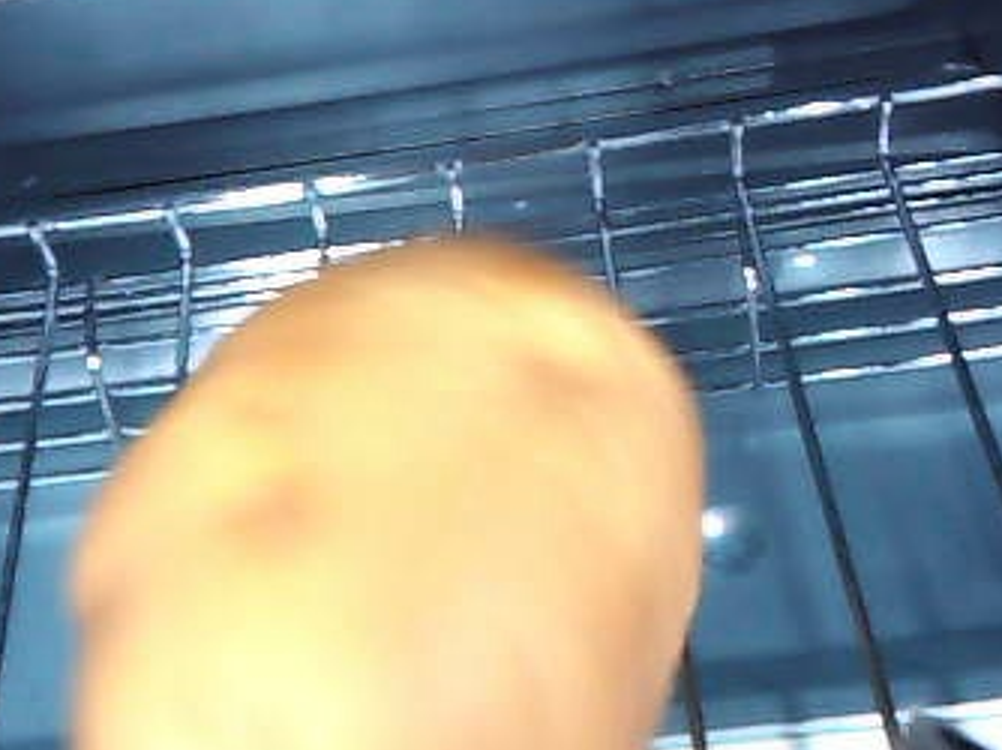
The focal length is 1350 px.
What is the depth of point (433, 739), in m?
0.120
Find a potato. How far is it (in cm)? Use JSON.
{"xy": [388, 574], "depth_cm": 12.2}
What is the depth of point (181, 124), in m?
0.315
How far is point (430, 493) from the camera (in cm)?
12.7
